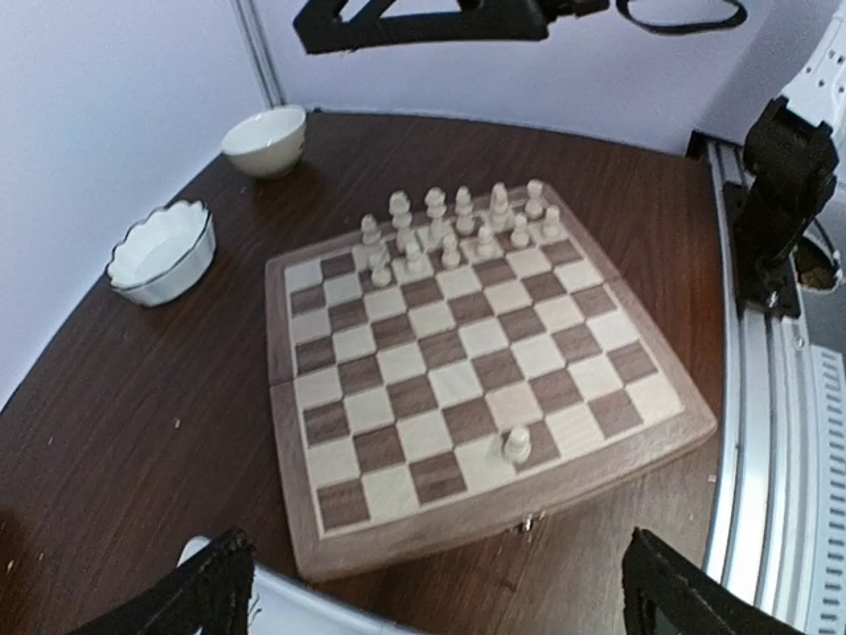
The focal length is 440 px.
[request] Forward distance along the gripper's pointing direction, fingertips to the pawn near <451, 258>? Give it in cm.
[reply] 29.0 cm
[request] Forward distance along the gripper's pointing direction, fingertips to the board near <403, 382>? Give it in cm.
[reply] 19.8 cm
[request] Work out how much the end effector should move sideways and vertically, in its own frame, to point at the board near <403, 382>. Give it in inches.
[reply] 1.0 in left, 2.8 in down
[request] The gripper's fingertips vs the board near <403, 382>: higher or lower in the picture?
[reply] lower
